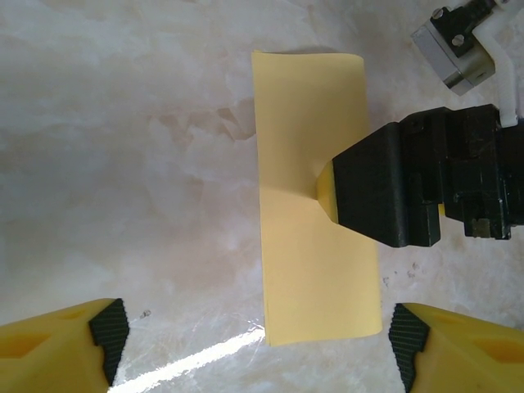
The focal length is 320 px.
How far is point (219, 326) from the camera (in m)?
0.184
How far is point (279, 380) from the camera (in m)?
0.205
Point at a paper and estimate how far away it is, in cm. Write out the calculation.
Pixel: (321, 266)
Edges: (310, 54), (324, 339)
Apparent size = √((324 - 310)² + (339 - 54)²) = 285 px
True size ≈ 20.8 cm
Depth = focal length · true size / apparent size = 320 · 20.8 / 285 = 23.4 cm
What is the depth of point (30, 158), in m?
0.140
